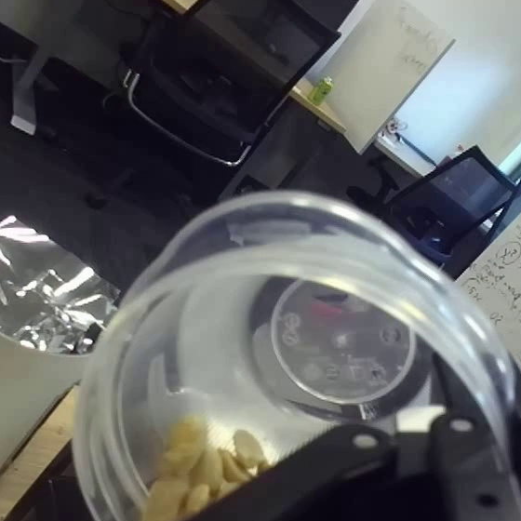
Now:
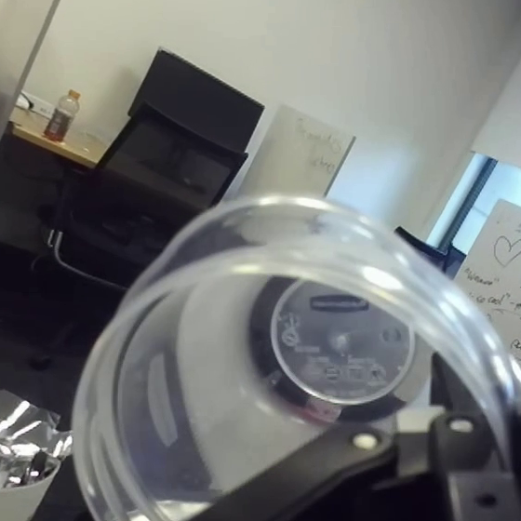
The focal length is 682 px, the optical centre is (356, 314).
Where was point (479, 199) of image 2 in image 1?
out of view
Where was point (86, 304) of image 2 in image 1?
[150, 153]
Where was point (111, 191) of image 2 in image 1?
[194, 42]
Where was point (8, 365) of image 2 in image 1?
[66, 197]
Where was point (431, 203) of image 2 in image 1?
[515, 126]
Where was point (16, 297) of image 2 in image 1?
[84, 129]
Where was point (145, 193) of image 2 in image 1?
[229, 53]
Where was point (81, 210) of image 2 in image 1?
[162, 56]
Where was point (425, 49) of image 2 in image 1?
out of view
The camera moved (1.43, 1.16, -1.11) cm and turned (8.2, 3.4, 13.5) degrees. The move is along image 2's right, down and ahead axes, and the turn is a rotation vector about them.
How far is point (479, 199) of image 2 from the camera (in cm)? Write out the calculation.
Same point in image 1: out of view, so can't triangulate
Estimated depth ≈ 504.0 cm
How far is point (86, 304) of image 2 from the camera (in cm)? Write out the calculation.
Same point in image 1: (150, 153)
Lens distortion: small
Corrected for the turn = (150, 153) rotated by (-8.2, -3.4, -13.5) degrees = (89, 307)
Parallax in x = 89 − 86 = 3 px, too small to triangulate
Estimated depth ≈ 318.4 cm
